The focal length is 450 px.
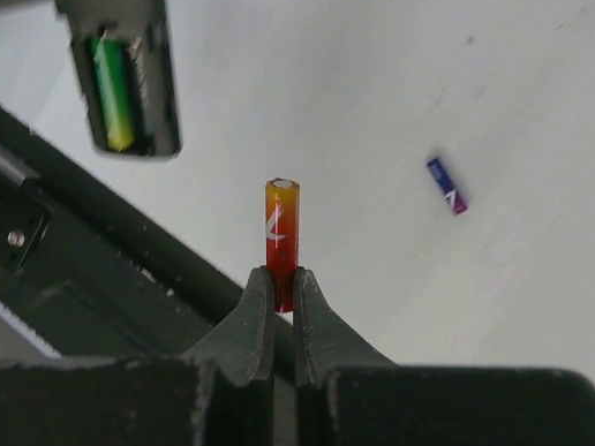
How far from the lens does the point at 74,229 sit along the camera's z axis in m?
0.397

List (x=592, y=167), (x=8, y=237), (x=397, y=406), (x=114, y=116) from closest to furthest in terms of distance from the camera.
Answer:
(x=397, y=406) < (x=114, y=116) < (x=592, y=167) < (x=8, y=237)

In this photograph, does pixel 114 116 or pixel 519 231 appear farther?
pixel 519 231

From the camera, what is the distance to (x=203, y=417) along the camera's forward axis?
3.5cm

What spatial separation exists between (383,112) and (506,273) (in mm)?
146

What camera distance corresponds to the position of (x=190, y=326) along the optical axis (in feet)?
1.252

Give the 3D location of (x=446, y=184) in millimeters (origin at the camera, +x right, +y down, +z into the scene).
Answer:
(105, -27, 319)

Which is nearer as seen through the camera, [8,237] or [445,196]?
[445,196]

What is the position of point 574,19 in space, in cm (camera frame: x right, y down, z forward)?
(18.4, -13.5, 29.9)

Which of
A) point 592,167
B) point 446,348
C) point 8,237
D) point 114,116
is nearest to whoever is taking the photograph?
point 114,116

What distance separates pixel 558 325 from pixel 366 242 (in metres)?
0.145

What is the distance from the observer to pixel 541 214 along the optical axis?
1.026ft

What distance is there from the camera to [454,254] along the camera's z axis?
12.92 inches

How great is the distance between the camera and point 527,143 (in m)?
0.311

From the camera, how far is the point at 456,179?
0.324 metres

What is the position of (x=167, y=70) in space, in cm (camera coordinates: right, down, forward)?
(-5.0, -5.9, 17.3)

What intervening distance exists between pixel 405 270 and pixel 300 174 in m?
0.108

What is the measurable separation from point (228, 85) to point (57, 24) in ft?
0.567

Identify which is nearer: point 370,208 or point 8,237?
point 370,208

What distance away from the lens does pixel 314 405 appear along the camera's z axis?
44 millimetres

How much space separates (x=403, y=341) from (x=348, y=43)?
0.745 ft

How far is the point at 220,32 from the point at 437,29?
165 mm

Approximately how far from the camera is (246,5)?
0.350m
